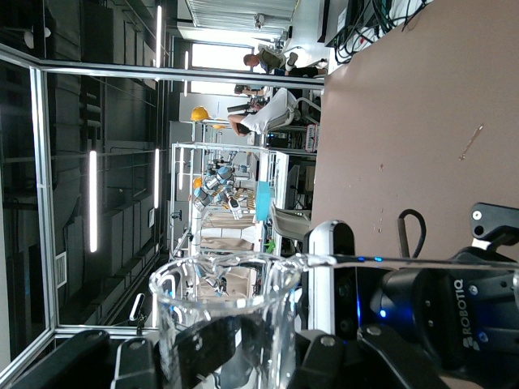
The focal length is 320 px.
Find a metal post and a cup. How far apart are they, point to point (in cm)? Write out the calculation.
Metal post: pixel (38, 77), depth ~ 122.0 cm
Cup: pixel (225, 307), depth ~ 9.4 cm
Offset across the image ~ 99.8 cm
Depth offset = 122.0 - 9.4 = 112.6 cm
Total distance = sqrt(offset across the image**2 + depth offset**2) = sqrt(99.8**2 + 112.6**2) = 150.5 cm
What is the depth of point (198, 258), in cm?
13.7
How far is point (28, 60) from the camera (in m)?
1.165
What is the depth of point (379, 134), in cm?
76.7
